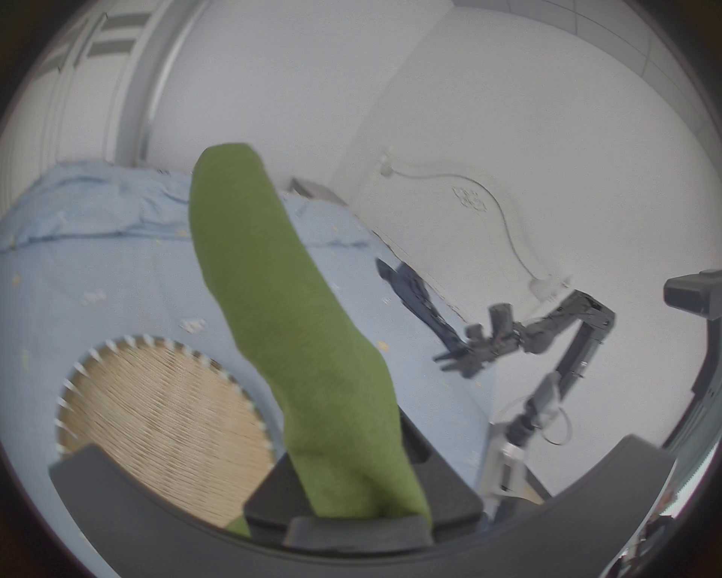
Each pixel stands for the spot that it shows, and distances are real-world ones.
Checking: how far is point (478, 146) from point (525, 305)?
The distance from point (478, 146) to point (525, 305) is 96.3 centimeters.
Tell me how far into the scene point (398, 190) sits, measured from the camera.
In camera coordinates, point (398, 190) has a depth of 126.3 centimeters.
How far away does point (445, 275) sit from the point where this was shot?
The distance from the camera to point (445, 275) comes out to 113.8 centimeters.
